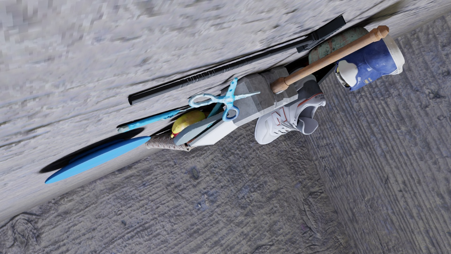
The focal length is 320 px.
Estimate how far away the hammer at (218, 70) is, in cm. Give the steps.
Edge pixels: (130, 104), (345, 23)
True size across the line of sight ≈ 30.5 cm
Size in pixels = √((345 − 130)² + (104 − 23)²) = 230 px
Depth = focal length × true size / size in pixels = 320 × 30.5 / 230 = 42.4 cm
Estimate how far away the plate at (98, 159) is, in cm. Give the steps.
Edge pixels: (44, 181), (149, 136)
True size across the line of sight ≈ 24.2 cm
Size in pixels = √((149 − 44)² + (181 − 136)²) = 114 px
Depth = focal length × true size / size in pixels = 320 × 24.2 / 114 = 67.9 cm
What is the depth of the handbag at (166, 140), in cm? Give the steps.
Edge pixels: (145, 144), (193, 147)
True size across the line of sight ≈ 14.2 cm
Size in pixels = √((193 − 145)² + (147 − 144)²) = 48 px
Depth = focal length × true size / size in pixels = 320 × 14.2 / 48 = 94.7 cm
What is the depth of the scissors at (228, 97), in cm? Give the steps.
Edge pixels: (188, 102), (260, 92)
True size across the line of sight ≈ 13.5 cm
Size in pixels = √((260 − 188)² + (102 − 92)²) = 73 px
Depth = focal length × true size / size in pixels = 320 × 13.5 / 73 = 59.2 cm
